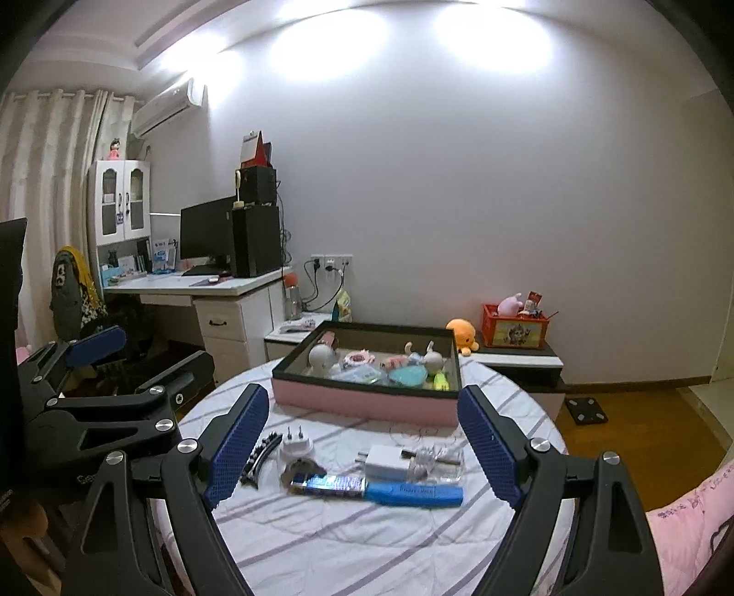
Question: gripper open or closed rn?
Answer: It's open, with a wide gap between the two fingers.

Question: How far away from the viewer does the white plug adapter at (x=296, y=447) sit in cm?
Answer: 27 cm

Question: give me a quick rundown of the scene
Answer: A round table with a striped white cloth holds an open box of small items, with a few loose things like a blue packet and a white adapter in front of it. Behind it are a white desk with a monitor and speakers on the left and a low cabinet with toys along a plain wall. The black gripper's blue-padded fingers are in the foreground.

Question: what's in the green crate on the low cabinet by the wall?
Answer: The crate there is red, not green, and it has a pink plush-looking toy and some other small items in it.

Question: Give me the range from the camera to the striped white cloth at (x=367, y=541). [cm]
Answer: 20 cm

